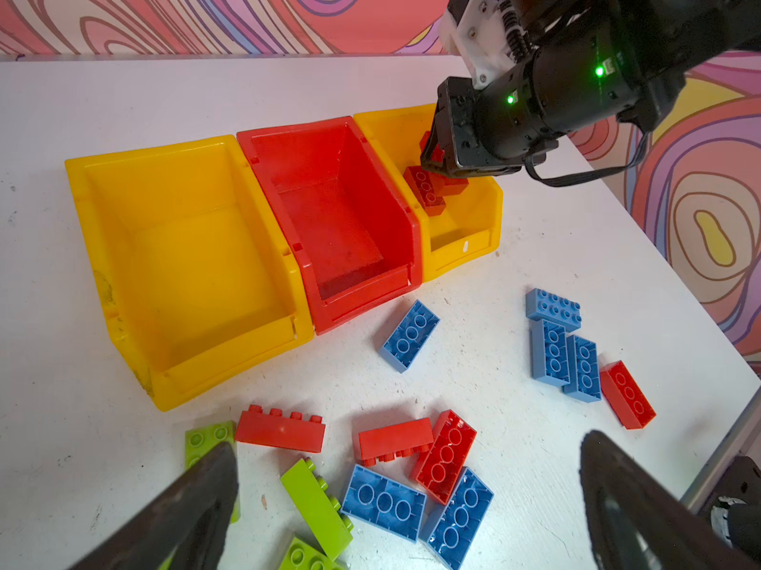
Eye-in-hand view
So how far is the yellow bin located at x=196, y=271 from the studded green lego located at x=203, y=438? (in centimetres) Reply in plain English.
The Euclidean distance from the yellow bin located at x=196, y=271 to the studded green lego located at x=203, y=438 measures 14.1 cm.
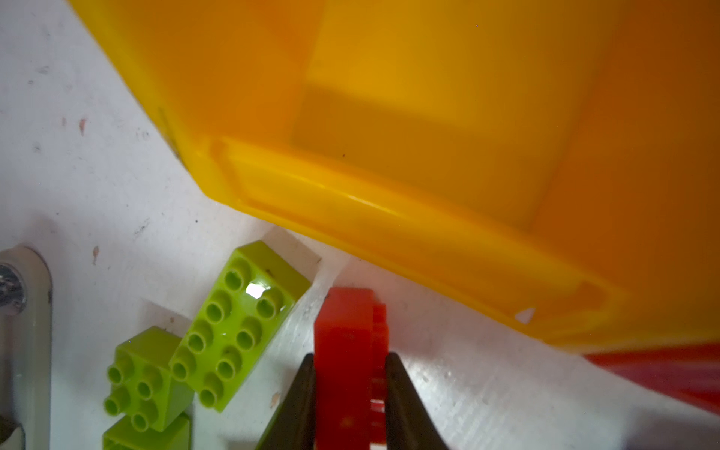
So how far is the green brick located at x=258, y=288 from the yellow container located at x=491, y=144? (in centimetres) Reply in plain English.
The Euclidean distance from the green brick located at x=258, y=288 to the yellow container located at x=491, y=144 measures 10.1 cm.
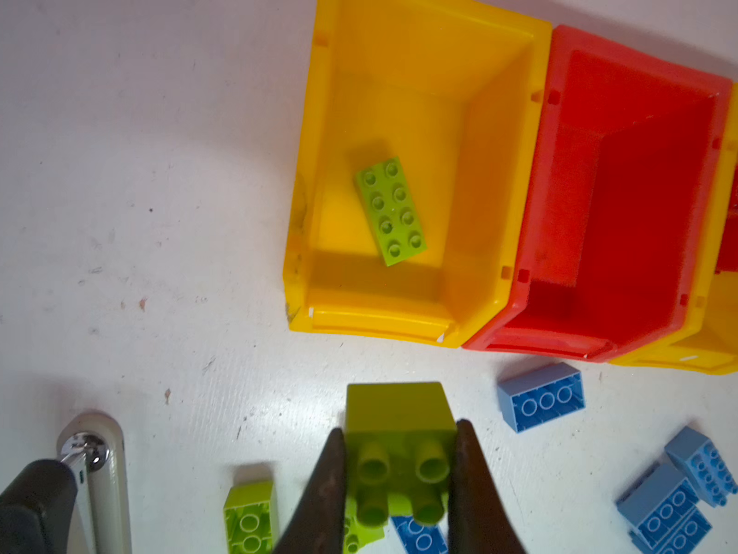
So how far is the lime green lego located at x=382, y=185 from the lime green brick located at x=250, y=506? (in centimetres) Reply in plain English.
The Euclidean distance from the lime green lego located at x=382, y=185 to the lime green brick located at x=250, y=506 measures 23.4 cm.
